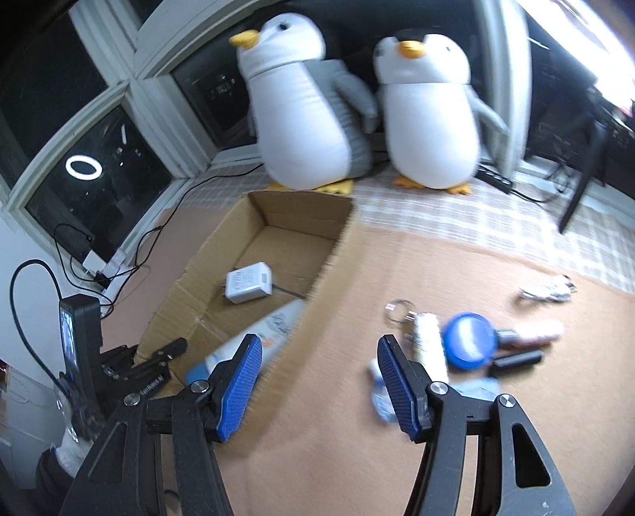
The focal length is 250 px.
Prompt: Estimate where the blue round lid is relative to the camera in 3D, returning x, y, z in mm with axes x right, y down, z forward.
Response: 125, 49, 175

